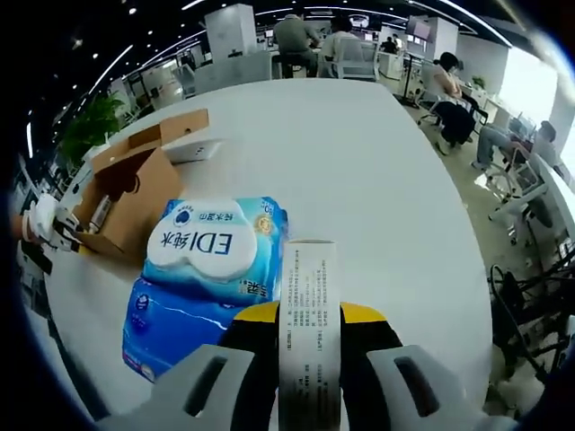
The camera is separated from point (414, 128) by 36.6 centimetres.
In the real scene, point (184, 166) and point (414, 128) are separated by 53.6 centimetres, point to point.
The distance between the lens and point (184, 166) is 32.9 centimetres.
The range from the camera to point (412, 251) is 19.6 centimetres.
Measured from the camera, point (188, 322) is 11.4 centimetres away.
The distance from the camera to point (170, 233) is 15.3 centimetres.
